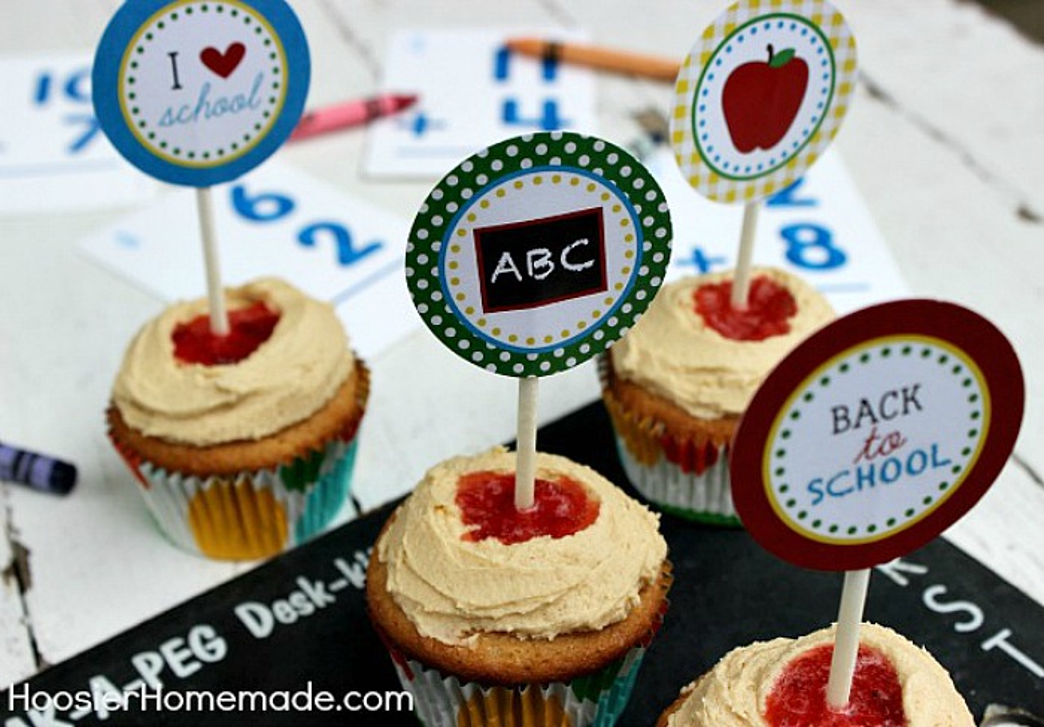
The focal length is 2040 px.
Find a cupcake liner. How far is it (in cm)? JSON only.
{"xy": [248, 502], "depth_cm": 51.7}
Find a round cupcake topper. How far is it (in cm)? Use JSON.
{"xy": [877, 435], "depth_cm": 39.6}
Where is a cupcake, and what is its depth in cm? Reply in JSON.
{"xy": [242, 419], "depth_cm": 50.8}
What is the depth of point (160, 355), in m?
0.516
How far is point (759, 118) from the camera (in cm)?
49.9
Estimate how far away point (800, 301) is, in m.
0.535
